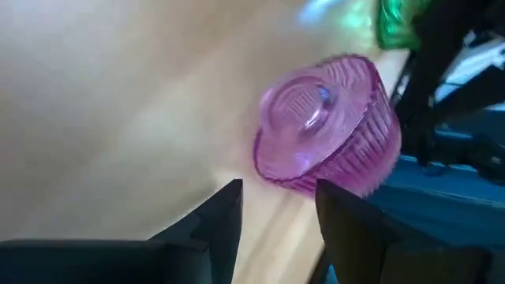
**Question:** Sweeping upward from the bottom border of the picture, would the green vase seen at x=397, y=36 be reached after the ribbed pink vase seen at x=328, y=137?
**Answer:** yes

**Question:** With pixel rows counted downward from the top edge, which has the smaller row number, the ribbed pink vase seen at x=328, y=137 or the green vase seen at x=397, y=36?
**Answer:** the green vase

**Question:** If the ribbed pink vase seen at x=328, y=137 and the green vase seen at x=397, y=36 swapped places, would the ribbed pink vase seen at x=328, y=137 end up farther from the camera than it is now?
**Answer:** yes

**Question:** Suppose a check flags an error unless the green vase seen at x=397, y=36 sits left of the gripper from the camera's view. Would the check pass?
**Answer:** no

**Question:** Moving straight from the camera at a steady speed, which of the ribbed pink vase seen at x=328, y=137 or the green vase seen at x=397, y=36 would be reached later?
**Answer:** the green vase

